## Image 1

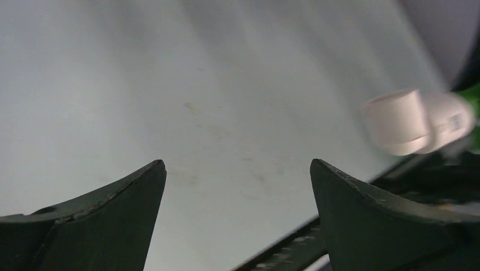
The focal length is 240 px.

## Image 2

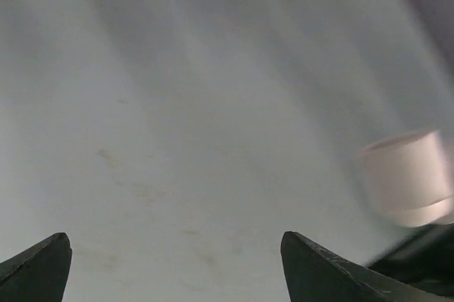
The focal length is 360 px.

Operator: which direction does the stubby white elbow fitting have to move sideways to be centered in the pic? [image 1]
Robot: left
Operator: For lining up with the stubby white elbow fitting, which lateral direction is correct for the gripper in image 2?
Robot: right
